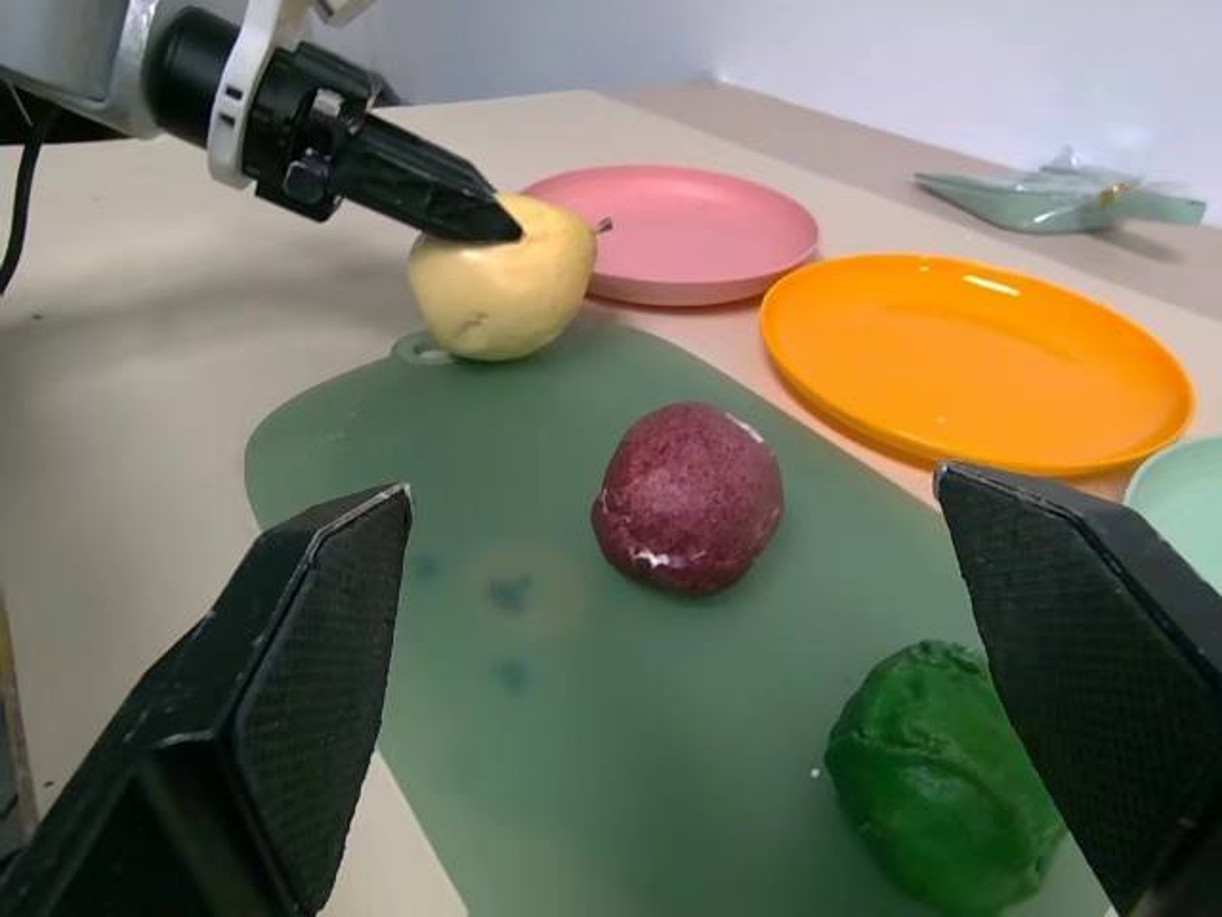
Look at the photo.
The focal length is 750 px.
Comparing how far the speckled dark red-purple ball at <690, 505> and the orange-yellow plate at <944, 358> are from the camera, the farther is the orange-yellow plate.
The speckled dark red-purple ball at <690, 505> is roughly 5.6 cm across.
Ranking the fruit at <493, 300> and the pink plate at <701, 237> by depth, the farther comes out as the pink plate.
